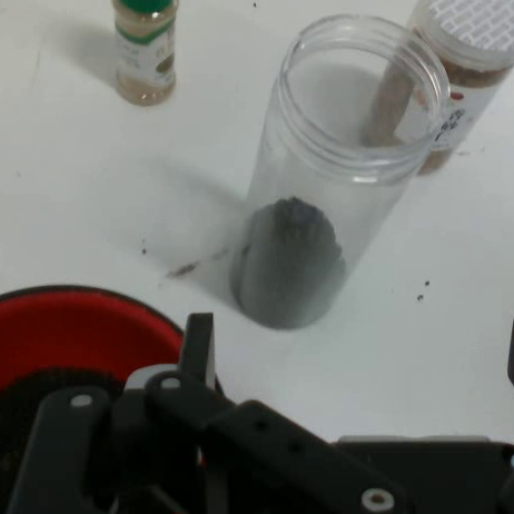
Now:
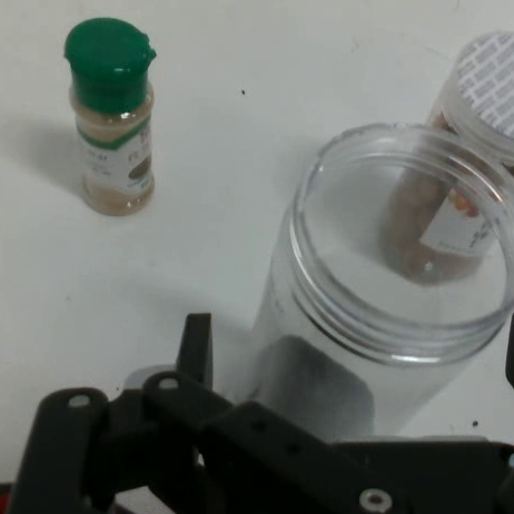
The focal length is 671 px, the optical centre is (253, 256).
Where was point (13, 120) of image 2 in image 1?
[58, 21]
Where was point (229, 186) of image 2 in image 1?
[239, 85]
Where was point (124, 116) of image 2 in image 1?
[154, 15]
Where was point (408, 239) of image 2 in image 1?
[386, 134]
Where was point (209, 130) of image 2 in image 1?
[224, 37]
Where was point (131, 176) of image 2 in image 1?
[158, 69]
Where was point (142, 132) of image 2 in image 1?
[169, 31]
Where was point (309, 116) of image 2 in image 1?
hidden
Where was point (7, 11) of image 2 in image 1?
out of view
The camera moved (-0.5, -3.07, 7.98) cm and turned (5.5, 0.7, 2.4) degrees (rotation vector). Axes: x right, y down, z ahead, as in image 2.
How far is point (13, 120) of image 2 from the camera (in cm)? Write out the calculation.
In image 1: (58, 21)
Lens distortion: small
With the camera's turn undone = (58, 21) rotated by (-5.5, -0.7, -2.4) degrees = (46, 99)
Shift in x = 46 - 13 = 33 px
Pixels from centre = 46 - 253 = -207 px
Depth = (focal length * move right - pixels from centre * move ahead) / shift = (671 * (-0.5) - (-207) * 7.98) / 33 = (-335.5 - (-1651.86)) / 33 = 1316.36 / 33 = 39.9 cm
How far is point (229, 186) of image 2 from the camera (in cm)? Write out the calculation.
In image 1: (239, 85)
Lens distortion: small
With the camera's turn undone = (239, 85) rotated by (-5.5, -0.7, -2.4) degrees = (225, 153)
Shift in y = 153 - 186 = -33 px
Pixels from centre = 153 - 256 = -103 px
Depth = (focal length * move down - pixels from centre * move ahead) / shift = (671 * (-3.07) - (-103) * 7.98) / (-33) = (-2059.97 - (-821.94)) / (-33) = -1238.03 / (-33) = 37.5 cm
